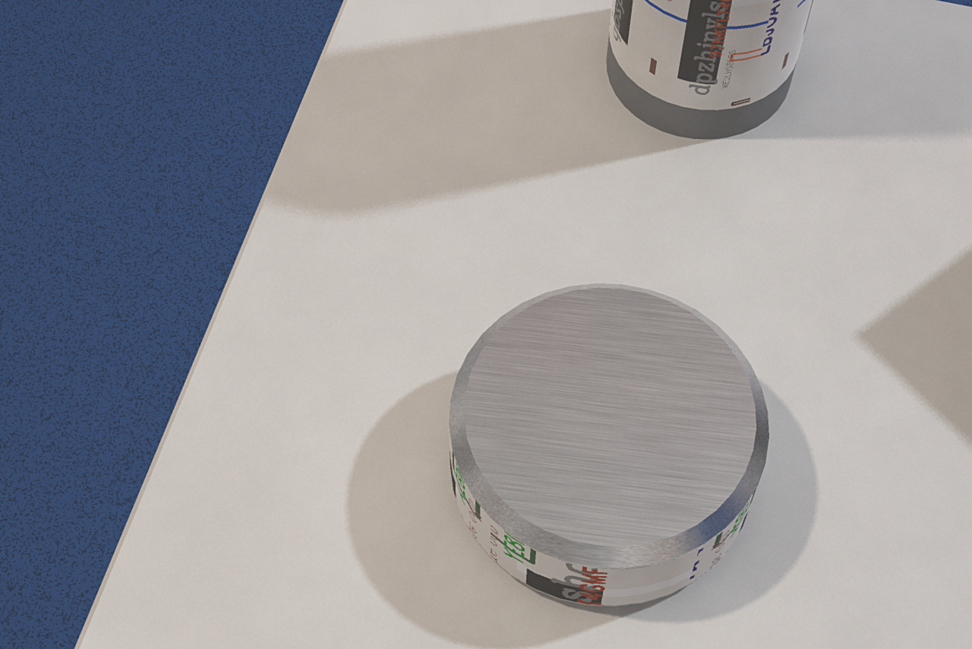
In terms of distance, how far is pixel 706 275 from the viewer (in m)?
0.468

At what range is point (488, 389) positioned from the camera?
408 millimetres

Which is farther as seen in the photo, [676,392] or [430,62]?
[430,62]

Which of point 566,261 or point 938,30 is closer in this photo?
point 566,261

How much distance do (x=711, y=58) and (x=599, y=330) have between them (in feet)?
0.329

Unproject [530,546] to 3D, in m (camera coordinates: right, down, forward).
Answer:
(0.011, 0.056, 0.389)

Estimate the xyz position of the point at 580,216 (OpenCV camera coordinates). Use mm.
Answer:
(30, -34, 480)

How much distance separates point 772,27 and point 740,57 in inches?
0.53

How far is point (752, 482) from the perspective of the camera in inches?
15.62

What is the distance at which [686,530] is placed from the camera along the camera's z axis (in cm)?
38.7

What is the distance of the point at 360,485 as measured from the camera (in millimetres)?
431

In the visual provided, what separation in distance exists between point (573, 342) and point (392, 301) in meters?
0.072

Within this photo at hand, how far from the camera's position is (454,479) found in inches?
16.36

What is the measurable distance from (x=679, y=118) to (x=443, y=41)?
0.282 feet

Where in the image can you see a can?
(606, 443)

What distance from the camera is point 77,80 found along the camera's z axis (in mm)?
1610

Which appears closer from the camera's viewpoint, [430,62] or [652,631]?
[652,631]

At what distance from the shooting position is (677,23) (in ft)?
1.489
